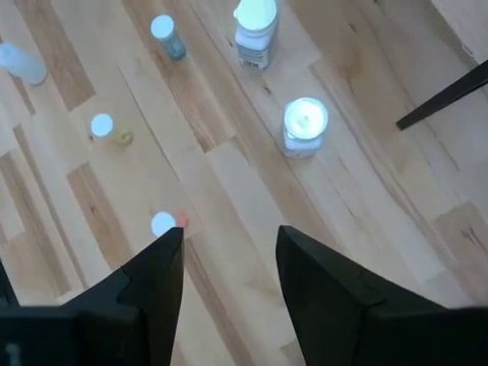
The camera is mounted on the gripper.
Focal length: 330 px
Question: If this photo were rotated a quarter turn counterclockwise, would the larger white bottle near (260, 18) end up below or above the small pale-blue translucent bottle near (163, 29)?
1) above
2) below
Answer: 1

Question: Which way would a fan aimed from the larger white bottle near (260, 18) at the small pale-blue translucent bottle near (163, 29) push the air, right or left as seen by the camera?
1) right
2) left
Answer: 2

Question: Scanning this photo from top to bottom, which do you reach first, the small pale bottle near (305, 112) or the small pale-blue translucent bottle near (163, 29)?
1) the small pale-blue translucent bottle
2) the small pale bottle
Answer: 1

Question: Measuring the small pale bottle near (305, 112)'s sideways offset from the gripper along the camera's left-to-right axis, is it positive or negative?
1) negative
2) positive
Answer: 2

